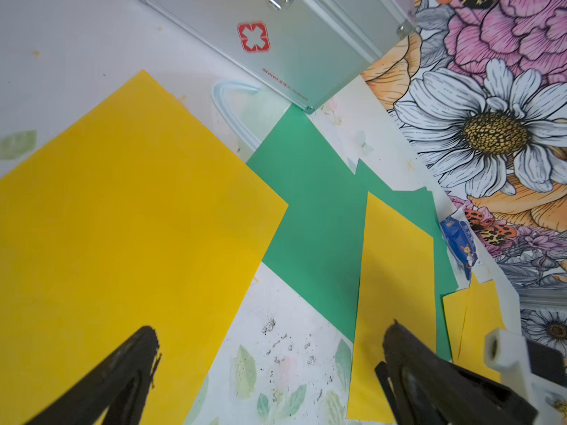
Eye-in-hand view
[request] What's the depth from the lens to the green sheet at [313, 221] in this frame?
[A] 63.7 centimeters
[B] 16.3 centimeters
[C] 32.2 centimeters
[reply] C
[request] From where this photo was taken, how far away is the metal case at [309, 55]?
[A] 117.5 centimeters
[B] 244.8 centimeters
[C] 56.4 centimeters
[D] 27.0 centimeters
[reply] D
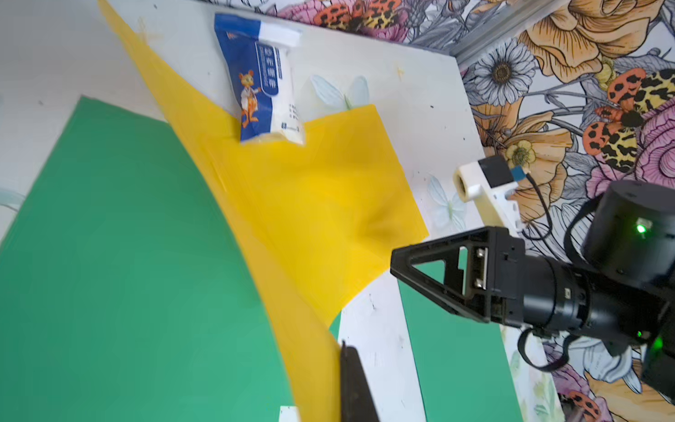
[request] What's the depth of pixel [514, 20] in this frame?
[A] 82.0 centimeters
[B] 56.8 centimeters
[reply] B
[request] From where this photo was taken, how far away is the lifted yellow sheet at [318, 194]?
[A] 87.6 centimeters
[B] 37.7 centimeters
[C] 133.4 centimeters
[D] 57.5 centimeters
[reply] B
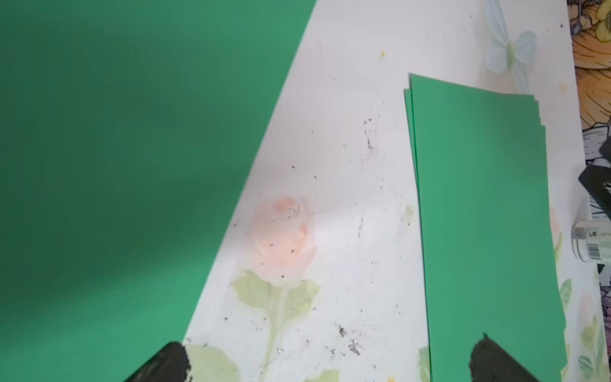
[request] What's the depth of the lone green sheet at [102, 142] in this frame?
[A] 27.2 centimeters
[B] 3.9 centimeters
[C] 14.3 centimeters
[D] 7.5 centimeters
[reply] C
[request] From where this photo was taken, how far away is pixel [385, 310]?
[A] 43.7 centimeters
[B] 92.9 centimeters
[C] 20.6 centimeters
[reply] C
